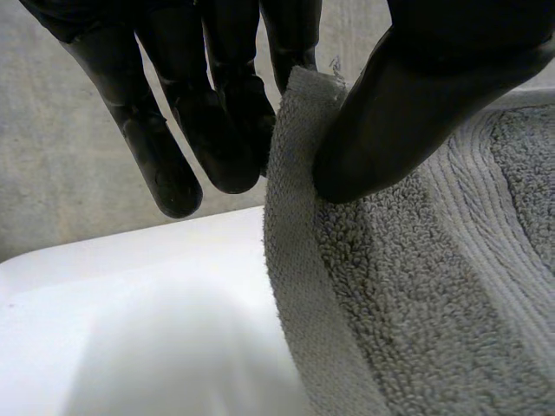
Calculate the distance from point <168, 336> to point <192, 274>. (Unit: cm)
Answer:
10.1 cm
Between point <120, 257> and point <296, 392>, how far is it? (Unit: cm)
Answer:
29.9 cm
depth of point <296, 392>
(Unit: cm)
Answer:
18.6 cm
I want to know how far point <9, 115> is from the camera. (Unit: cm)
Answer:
44.1 cm
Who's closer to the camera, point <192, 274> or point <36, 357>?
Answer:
point <36, 357>
